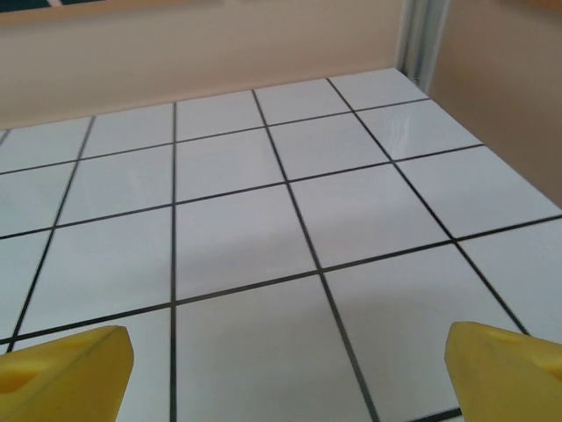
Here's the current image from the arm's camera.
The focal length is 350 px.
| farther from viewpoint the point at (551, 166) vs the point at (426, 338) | the point at (551, 166) |
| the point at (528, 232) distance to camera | 25.0 cm |
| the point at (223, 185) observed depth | 31.2 cm |
